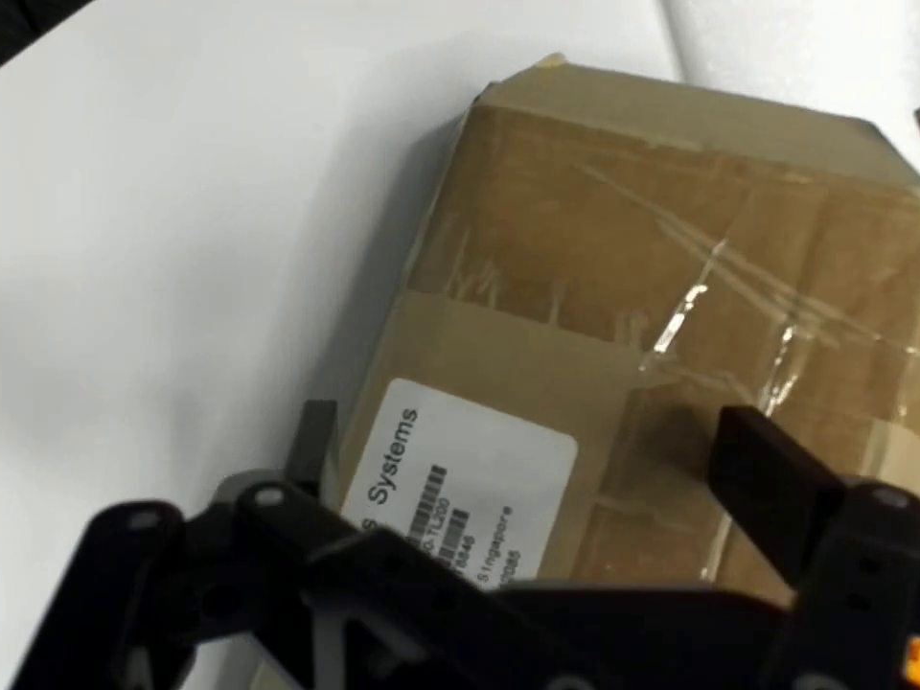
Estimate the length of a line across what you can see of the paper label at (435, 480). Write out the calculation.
Physical span: about 5.0 cm
Endpoints: (363, 456), (554, 521)
Apparent span = sqrt((554 - 363)^2 + (521 - 456)^2) = 202 px
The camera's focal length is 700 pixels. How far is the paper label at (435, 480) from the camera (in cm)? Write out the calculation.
Distance from the camera = focal length * physical span / apparent span = 700 * 5.0 / 202 = 17.3 cm
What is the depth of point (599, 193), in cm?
18.0
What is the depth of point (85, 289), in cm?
22.5
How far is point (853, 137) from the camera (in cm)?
18.3
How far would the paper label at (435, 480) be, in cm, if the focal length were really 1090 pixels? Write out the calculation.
Distance from the camera = focal length * physical span / apparent span = 1090 * 5.0 / 202 = 27.0 cm
